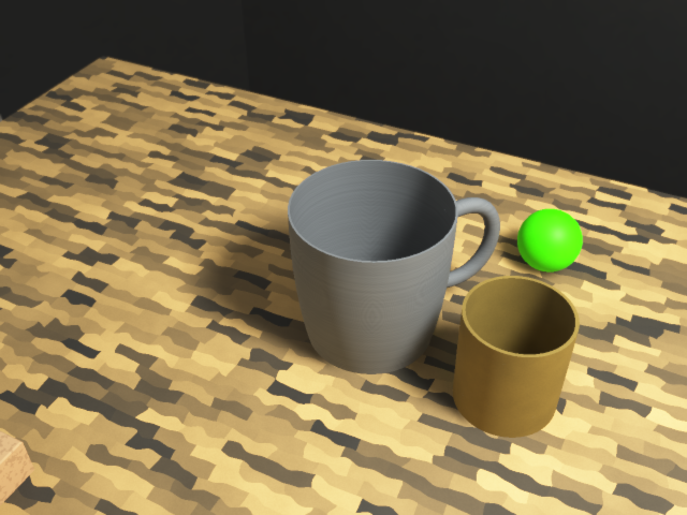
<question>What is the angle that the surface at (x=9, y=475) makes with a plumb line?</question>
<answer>~0 deg</answer>
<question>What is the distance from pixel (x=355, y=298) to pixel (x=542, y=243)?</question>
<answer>~163 millimetres</answer>
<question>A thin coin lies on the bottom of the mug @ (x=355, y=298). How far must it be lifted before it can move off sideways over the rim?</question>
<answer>~93 millimetres</answer>
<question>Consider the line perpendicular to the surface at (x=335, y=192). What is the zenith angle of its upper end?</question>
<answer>~89 deg</answer>
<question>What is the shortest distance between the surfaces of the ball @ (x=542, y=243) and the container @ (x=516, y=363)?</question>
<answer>~76 millimetres</answer>
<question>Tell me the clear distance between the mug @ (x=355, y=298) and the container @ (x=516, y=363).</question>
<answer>~18 millimetres</answer>
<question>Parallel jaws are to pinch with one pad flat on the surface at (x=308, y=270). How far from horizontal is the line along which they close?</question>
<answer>~1 deg</answer>
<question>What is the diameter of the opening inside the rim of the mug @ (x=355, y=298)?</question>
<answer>~96 millimetres</answer>
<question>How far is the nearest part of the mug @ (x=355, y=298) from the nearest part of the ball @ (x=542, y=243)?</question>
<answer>~36 millimetres</answer>
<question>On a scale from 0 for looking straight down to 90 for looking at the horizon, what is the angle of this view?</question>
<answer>~49 deg</answer>
